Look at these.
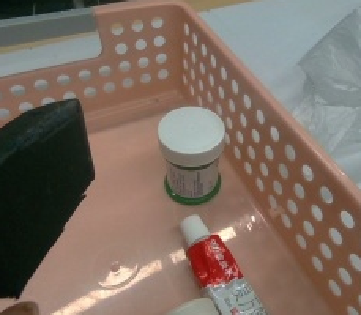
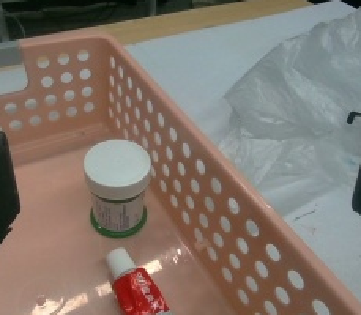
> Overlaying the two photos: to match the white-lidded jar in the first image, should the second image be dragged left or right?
right
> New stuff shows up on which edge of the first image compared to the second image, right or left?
left
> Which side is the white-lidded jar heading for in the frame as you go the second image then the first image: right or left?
right
